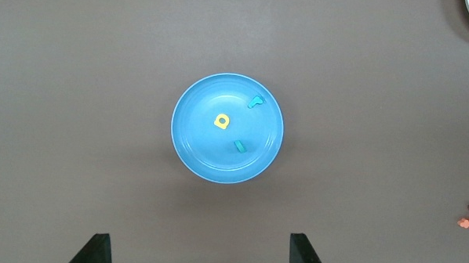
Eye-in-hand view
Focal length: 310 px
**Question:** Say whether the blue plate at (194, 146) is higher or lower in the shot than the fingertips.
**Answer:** higher

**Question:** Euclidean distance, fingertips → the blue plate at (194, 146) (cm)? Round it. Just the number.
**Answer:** 39

